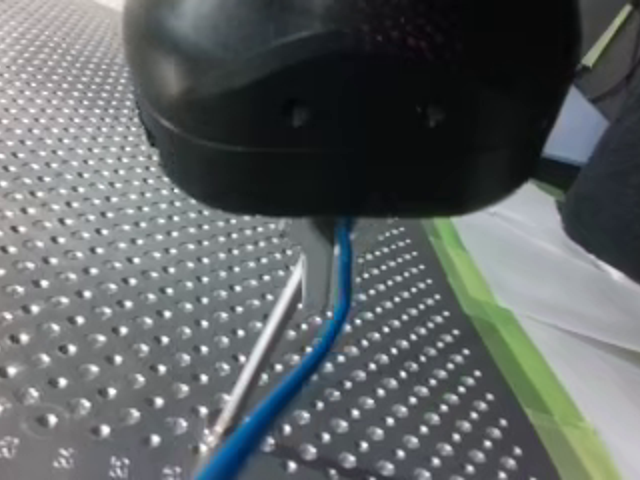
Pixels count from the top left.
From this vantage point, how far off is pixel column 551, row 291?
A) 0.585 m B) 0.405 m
A)
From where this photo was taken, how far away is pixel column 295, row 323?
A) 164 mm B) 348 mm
B)
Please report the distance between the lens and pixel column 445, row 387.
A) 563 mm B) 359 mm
B)
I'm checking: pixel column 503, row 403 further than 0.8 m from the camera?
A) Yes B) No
B)
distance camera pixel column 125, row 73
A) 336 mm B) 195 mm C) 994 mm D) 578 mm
D)
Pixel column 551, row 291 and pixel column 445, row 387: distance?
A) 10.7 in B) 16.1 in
A)
